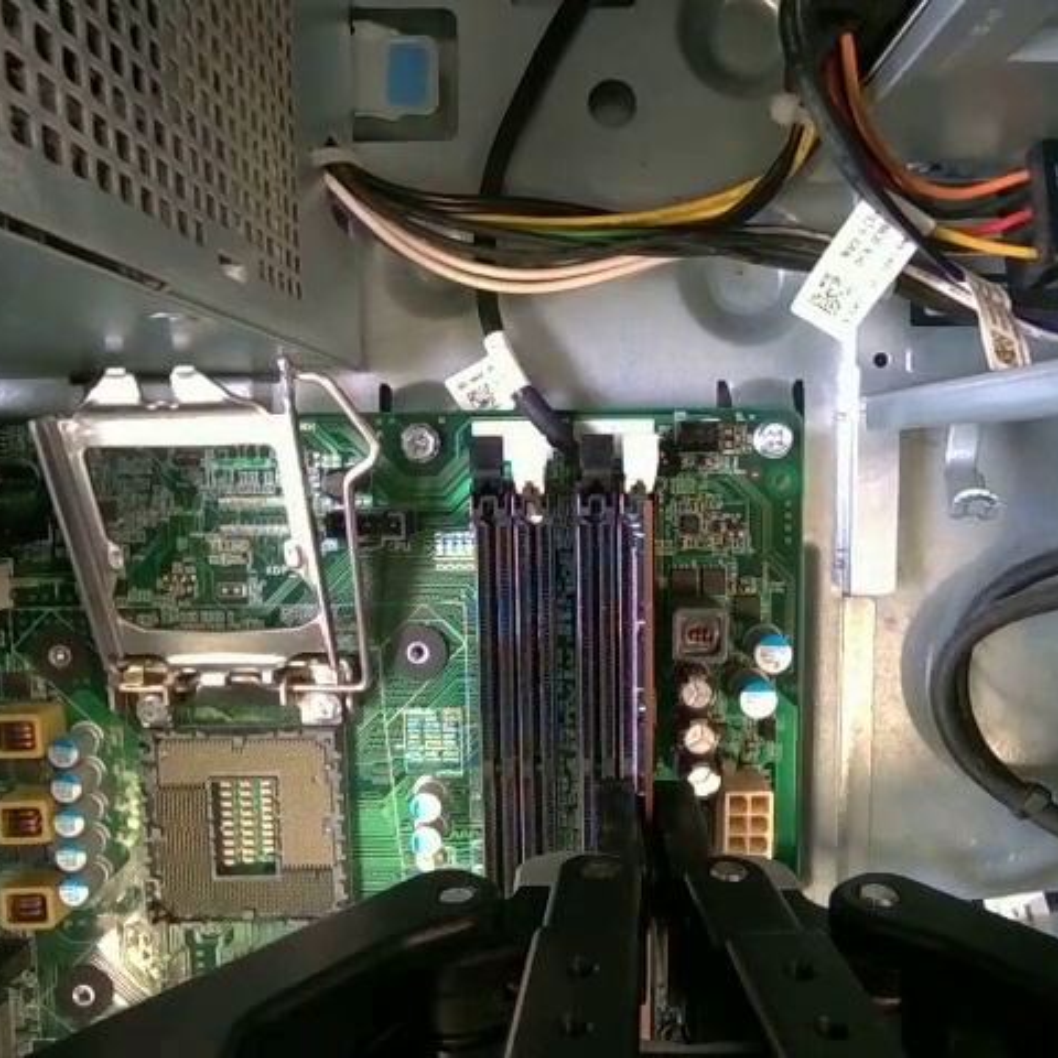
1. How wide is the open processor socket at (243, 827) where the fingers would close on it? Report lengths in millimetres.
Around 40 millimetres.
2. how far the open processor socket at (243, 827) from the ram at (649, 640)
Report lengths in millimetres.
Around 98 millimetres.
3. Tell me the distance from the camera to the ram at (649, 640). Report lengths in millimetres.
Around 163 millimetres.
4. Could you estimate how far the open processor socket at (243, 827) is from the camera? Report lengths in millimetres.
Around 185 millimetres.
